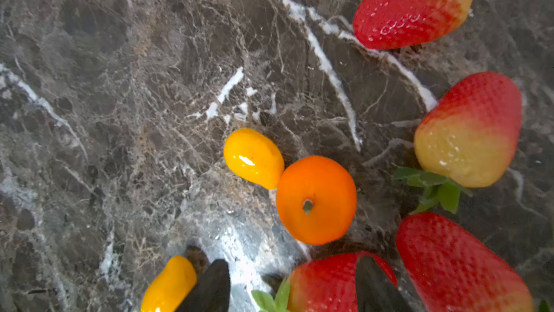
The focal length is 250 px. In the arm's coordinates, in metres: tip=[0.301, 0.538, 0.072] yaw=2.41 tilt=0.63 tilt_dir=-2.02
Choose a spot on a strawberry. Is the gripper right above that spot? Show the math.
Strawberry: pixel (322, 301)
Spot straight below the gripper: (302, 246)
Offset right in the image ≈ 0.009 m
Offset up in the image ≈ -0.022 m
Image right, in the arm's axes = (cos(yaw), sin(yaw)) = (cos(2.41), sin(2.41)) = (-0.744, 0.668)
Image up, in the arm's axes = (-sin(yaw), cos(yaw)) = (-0.668, -0.744)
Move = offset right · image right + offset up · image up = 0.009 · (-0.744, 0.668) + (-0.022) · (-0.668, -0.744) = (0.008, 0.022) m
Goal = tip + move = (0.301, 0.538) + (0.008, 0.022) = (0.309, 0.560) m
Distance to move = √(0.008² + 0.022²) = 0.023 m
Lined up (within 0.02 m)? 0.023 ≥ 0.02, so no
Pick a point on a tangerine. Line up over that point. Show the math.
Tangerine: pixel (316, 200)
Spot straight below the gripper: (302, 246)
Offset right in the image ≈ 0.008 m
Offset up in the image ≈ 0.022 m
Image right, in the arm's axes = (cos(yaw), sin(yaw)) = (cos(2.41), sin(2.41)) = (-0.744, 0.668)
Image up, in the arm's axes = (-sin(yaw), cos(yaw)) = (-0.668, -0.744)
Move = offset right · image right + offset up · image up = 0.008 · (-0.744, 0.668) + 0.022 · (-0.668, -0.744) = (-0.021, -0.011) m
Goal = tip + move = (0.301, 0.538) + (-0.021, -0.011) = (0.280, 0.527) m
Distance to move = √((-0.021)² + (-0.011)²) = 0.024 m
Lined up before moving (within 0.02 m)? 0.024 ≥ 0.02, so no
